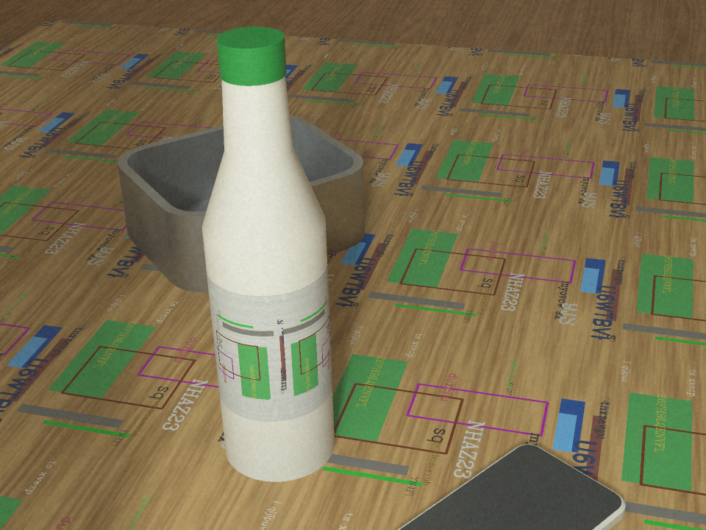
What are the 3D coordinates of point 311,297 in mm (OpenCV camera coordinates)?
(-20, 15, 525)

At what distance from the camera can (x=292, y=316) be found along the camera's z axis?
0.522 meters

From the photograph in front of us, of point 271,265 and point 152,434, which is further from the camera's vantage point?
point 152,434

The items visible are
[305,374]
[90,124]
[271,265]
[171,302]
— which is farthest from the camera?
[90,124]

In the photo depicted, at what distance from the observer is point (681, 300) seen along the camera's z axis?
71.4cm

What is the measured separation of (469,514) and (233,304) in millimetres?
155

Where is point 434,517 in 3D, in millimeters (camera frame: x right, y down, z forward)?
(40, 124, 533)

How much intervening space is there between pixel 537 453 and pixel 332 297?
0.673 feet

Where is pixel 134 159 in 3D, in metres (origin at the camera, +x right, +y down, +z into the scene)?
(-0.160, -0.078, 0.799)

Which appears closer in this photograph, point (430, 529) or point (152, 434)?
point (430, 529)

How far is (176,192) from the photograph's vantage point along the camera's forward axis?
2.735 feet

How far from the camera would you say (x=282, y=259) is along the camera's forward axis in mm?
505

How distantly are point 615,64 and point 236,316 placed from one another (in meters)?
0.699

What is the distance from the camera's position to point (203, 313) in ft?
2.341

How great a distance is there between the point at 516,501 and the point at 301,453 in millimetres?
113

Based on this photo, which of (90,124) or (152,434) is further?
(90,124)

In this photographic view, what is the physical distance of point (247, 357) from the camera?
1.747 feet

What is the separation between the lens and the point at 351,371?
654 mm

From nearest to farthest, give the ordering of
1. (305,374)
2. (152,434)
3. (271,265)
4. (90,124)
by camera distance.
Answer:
1. (271,265)
2. (305,374)
3. (152,434)
4. (90,124)

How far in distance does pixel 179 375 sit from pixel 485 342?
18.9cm

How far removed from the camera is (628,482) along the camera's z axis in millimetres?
564

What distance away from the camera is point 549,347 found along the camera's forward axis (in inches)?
26.42

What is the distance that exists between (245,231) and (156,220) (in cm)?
25.2
